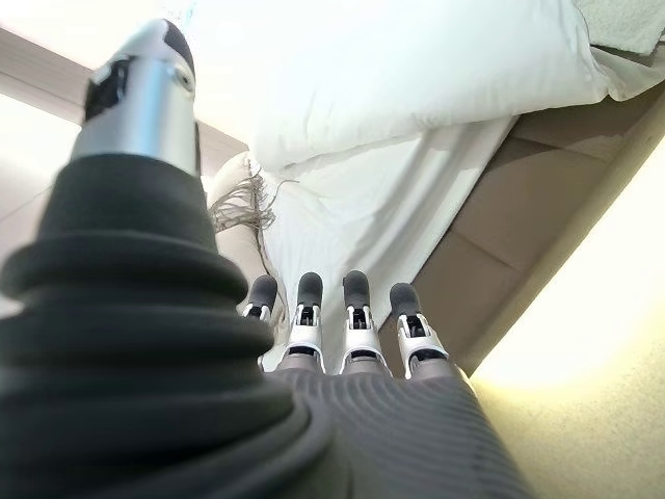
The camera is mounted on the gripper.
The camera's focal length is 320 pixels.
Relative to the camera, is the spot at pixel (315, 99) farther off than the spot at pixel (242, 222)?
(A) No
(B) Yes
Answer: (A)
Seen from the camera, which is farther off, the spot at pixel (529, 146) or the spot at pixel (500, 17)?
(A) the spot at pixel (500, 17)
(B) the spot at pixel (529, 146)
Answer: (B)
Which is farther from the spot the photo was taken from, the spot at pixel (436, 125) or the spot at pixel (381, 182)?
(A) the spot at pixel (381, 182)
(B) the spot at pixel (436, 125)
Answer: (A)
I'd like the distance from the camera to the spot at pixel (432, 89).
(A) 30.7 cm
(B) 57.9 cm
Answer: (B)
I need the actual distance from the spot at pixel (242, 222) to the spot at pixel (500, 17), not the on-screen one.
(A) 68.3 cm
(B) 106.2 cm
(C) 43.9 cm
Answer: (B)
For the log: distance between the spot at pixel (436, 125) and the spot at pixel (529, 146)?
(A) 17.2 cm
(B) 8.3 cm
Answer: (A)
